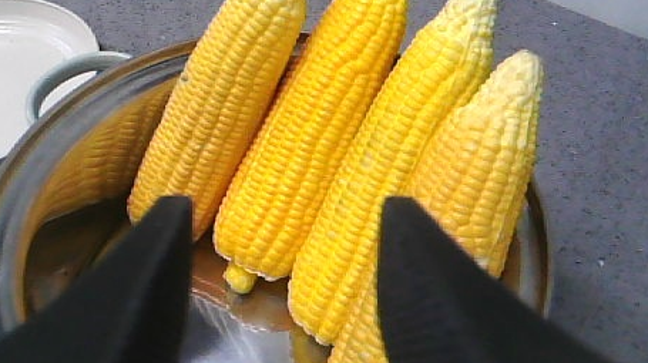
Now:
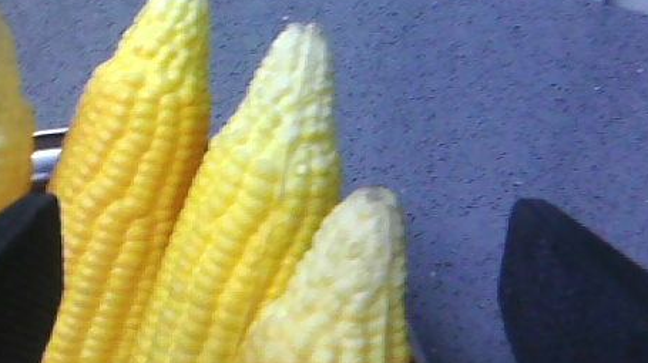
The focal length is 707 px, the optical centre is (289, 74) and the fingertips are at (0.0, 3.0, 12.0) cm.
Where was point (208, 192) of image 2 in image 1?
[418, 56]
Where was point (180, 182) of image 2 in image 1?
[387, 59]
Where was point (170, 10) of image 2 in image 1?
out of view
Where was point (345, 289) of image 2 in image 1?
[512, 93]
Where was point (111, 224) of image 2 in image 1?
[347, 73]
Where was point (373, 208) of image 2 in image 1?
[530, 57]
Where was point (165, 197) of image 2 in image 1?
[378, 65]
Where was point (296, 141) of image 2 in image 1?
[474, 35]
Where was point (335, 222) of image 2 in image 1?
[508, 64]
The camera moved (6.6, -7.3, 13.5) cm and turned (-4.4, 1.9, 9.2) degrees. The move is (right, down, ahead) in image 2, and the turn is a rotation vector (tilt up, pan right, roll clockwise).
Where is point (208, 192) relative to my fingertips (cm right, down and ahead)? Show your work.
Match in image 1: (418, 56)
Lens distortion: small
Corrected for the turn = (418, 56) rotated by (4.4, -1.9, -9.2) degrees = (386, -17)
Disparity in y = -17 − 192 = -209 px
Pixels from centre = -17 − 74 = -91 px
Depth = (focal length × move down − pixels from centre × move ahead) / disparity = (707 × (-7.3) − (-91) × 13.5) / (-209) = (-5161.1 − (-1228.5)) / (-209) = -3932.6 / (-209) = 18.8 cm
Right of the camera = (x − centre x) × depth / focal length = (208 − 289) × 18.8 / 707 = -2.2 cm
Down from the camera = (y − centre y) × depth / focal length = (192 − 74) × 18.8 / 707 = 3.1 cm
From the fingertips = (right, down, depth) − fingertips = (-2.2, 3.1, 18.8) − (0.0, 3.0, 12.0) = (-2.2, 0.1, 6.8) cm
Would the fingertips close on that exact spot? no
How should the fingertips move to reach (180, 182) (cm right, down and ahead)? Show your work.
Match in image 1: (387, 59)
Lens distortion: small
Corrected for the turn = (387, 59) rotated by (4.4, -1.9, -9.2) degrees = (356, -9)
Disparity in y = -9 − 182 = -191 px
Pixels from centre = -9 − 74 = -83 px
Depth = (focal length × move down − pixels from centre × move ahead) / disparity = (707 × (-7.3) − (-83) × 13.5) / (-191) = (-5161.1 − (-1120.5)) / (-191) = -4040.6 / (-191) = 21.2 cm
Right of the camera = (x − centre x) × depth / focal length = (180 − 289) × 21.2 / 707 = -3.3 cm
Down from the camera = (y − centre y) × depth / focal length = (182 − 74) × 21.2 / 707 = 3.2 cm
From the fingertips = (right, down, depth) − fingertips = (-3.3, 3.2, 21.2) − (0.0, 3.0, 12.0) = (-3.3, 0.2, 9.2) cm
Would the fingertips close on that exact spot? no
